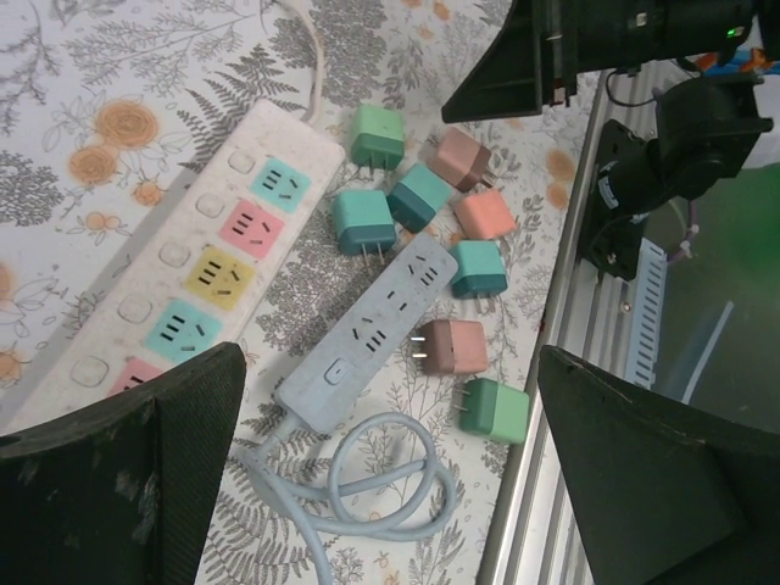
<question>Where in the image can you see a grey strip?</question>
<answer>[372, 329]</answer>
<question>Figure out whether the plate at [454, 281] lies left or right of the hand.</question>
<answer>not in this picture</answer>
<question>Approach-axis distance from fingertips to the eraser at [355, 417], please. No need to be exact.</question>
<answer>not in view</answer>
